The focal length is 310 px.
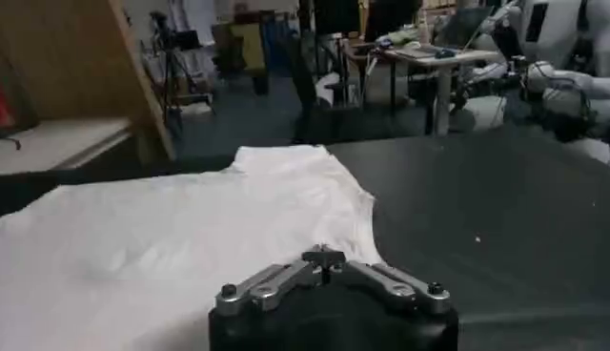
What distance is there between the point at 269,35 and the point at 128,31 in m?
6.06

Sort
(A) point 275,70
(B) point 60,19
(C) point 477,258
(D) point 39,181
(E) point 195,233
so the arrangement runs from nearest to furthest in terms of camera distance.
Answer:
(C) point 477,258, (E) point 195,233, (D) point 39,181, (B) point 60,19, (A) point 275,70

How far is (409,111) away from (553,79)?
2.18m

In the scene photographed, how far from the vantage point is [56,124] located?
1290 millimetres

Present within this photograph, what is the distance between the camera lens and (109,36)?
1.34m

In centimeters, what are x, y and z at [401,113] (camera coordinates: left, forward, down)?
(-104.6, 344.1, -73.4)

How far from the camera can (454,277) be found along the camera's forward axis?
0.31 m

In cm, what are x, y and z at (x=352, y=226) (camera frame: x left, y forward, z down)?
(-5.8, 40.0, 6.1)

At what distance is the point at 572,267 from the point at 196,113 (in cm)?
479.0

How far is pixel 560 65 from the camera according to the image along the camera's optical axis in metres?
1.51

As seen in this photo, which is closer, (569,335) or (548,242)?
(569,335)

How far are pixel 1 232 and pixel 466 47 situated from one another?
1.87 m

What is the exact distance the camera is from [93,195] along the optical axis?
22.69 inches

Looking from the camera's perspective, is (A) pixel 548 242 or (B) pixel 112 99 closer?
(A) pixel 548 242

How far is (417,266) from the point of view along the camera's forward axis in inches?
12.84

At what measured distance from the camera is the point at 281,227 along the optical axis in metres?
0.42

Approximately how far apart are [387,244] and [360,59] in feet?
6.95

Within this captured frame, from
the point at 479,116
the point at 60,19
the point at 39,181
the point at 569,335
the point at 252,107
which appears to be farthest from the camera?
the point at 252,107

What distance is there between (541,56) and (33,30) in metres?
2.33

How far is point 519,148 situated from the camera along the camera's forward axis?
0.54 metres

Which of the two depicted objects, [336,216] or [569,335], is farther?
[336,216]

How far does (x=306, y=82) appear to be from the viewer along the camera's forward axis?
5.474 feet

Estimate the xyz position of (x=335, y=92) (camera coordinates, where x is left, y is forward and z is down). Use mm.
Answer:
(-188, 2044, -573)
